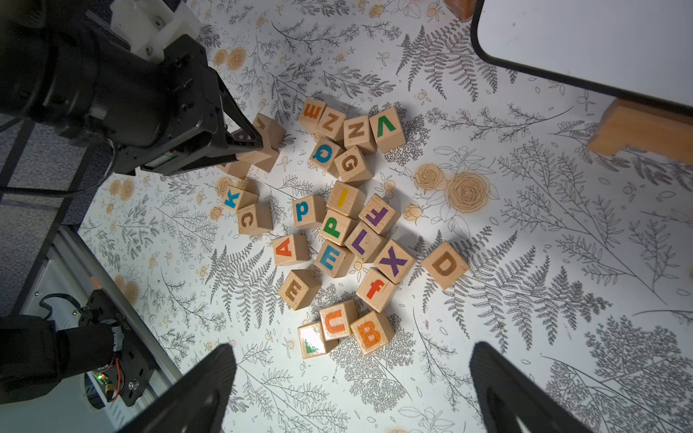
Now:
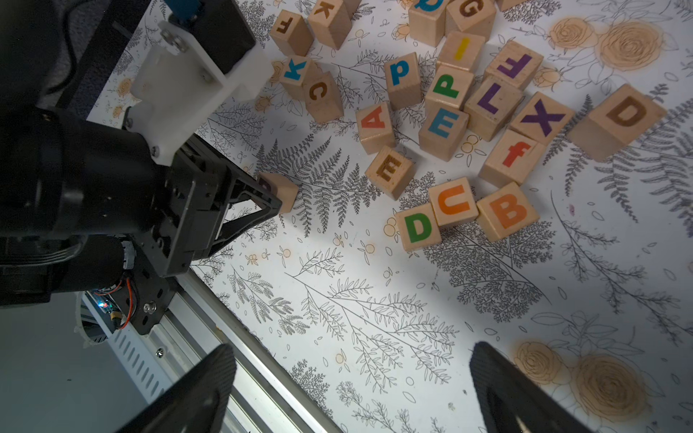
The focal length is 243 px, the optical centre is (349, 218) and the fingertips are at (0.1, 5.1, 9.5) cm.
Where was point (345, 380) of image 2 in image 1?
out of view
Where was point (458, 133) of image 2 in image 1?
[339, 266]
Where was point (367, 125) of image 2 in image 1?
[279, 252]
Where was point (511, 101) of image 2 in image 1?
[373, 245]
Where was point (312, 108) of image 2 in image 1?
[244, 231]
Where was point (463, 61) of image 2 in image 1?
[344, 208]
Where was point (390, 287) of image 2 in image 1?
[304, 377]
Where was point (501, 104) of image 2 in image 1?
[367, 247]
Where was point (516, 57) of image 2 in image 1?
[378, 209]
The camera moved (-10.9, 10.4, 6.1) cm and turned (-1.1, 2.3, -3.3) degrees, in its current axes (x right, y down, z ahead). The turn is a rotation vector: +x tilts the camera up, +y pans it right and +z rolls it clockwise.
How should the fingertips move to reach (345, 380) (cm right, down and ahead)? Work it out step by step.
In image 1: out of view, so can't triangulate
Estimated depth ≈ 21.7 cm
Right of the camera ≈ -0.4 cm
Down from the camera ≈ 13.5 cm
Offset = (right, down, depth) − fingertips = (-0.4, 13.5, 21.7) − (0.1, 5.1, 9.5) = (-0.5, 8.4, 12.2) cm
Between the fingers? no
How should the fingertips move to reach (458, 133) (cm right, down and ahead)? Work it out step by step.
In image 1: (339, 266)
Lens distortion: small
Without the rotation = (339, 266) rotated by (1.1, -2.3, 3.3) degrees = (327, 260)
Disparity in x = 327 − 458 = -131 px
Pixels from centre = 327 − 349 = -22 px
Depth = (focal length × move right − pixels from centre × move ahead) ÷ disparity = (243 × (-10.9) − (-22) × 6.1) ÷ (-131) = (-2648.7 − (-134.2)) ÷ (-131) = -2514.5 ÷ (-131) = 19.2 cm
Right of the camera ≈ 8.6 cm
Down from the camera ≈ -6.2 cm
Offset = (right, down, depth) − fingertips = (8.6, -6.2, 19.2) − (0.1, 5.1, 9.5) = (8.5, -11.3, 9.7) cm
Between the fingers? no
